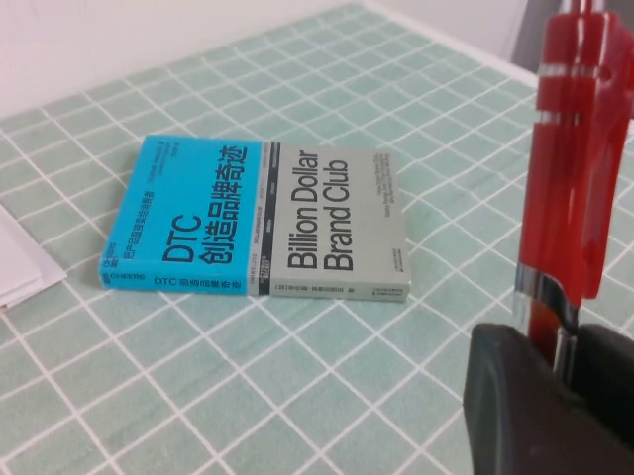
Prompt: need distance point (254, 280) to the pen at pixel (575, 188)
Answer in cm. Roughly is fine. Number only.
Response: 36

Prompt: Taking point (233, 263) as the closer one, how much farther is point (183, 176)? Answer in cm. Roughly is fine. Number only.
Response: 7

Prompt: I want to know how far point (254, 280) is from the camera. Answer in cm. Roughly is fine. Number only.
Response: 44

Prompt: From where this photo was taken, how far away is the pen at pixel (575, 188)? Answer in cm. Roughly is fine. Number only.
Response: 10

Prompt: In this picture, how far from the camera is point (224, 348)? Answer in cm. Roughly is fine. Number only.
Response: 42

